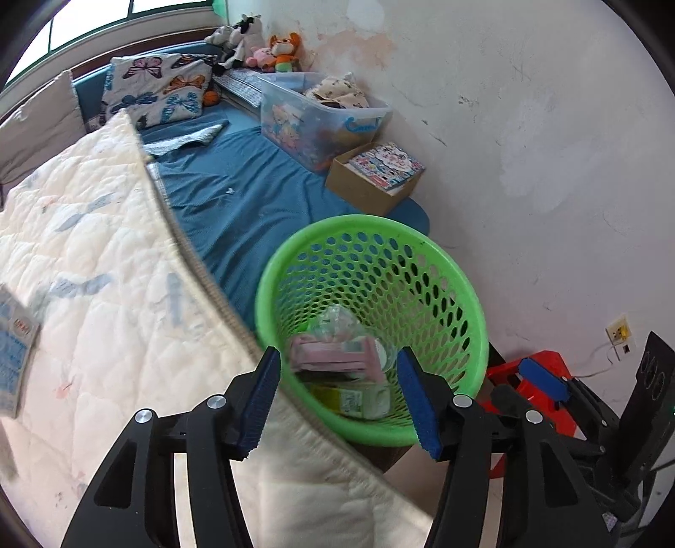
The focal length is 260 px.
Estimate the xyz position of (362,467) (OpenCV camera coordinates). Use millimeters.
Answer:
(18, 126, 150)

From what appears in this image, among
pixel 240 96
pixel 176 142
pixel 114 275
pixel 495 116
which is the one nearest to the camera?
pixel 114 275

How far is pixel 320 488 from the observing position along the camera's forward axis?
0.438ft

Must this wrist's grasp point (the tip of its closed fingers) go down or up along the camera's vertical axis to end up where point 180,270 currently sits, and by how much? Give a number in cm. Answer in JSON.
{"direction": "up", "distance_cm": 4.9}

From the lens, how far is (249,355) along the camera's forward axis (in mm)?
171

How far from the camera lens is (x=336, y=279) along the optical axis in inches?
15.85

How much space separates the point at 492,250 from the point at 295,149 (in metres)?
0.74

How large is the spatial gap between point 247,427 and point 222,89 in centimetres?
151.1

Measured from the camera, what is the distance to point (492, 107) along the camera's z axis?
510 millimetres

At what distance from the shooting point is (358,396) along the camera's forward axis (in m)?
0.31

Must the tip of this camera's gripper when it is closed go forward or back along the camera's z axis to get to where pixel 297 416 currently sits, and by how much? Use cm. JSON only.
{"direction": "forward", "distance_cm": 2.8}

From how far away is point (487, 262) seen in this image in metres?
0.79

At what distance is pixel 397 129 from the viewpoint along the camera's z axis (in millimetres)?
778

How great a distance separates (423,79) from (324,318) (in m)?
0.80

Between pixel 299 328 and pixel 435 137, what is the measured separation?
72.4cm

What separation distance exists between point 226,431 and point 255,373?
32 mm

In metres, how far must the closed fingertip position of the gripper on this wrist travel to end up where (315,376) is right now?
0.24

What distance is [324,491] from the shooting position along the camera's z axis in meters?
0.13

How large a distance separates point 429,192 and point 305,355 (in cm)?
73.5

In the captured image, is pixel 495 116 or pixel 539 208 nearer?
pixel 495 116

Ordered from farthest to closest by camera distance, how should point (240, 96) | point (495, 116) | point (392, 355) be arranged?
point (240, 96) → point (495, 116) → point (392, 355)

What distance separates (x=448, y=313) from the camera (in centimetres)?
34.0

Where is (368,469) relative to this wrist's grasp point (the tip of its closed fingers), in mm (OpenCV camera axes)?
(22, 95, 20)

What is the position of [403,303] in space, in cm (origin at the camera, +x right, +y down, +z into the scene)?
(10.8, 2.6, 41.0)

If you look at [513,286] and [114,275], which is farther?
[513,286]

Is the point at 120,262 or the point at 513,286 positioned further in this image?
the point at 513,286

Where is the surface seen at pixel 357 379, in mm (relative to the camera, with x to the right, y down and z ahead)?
(29, 128, 343)
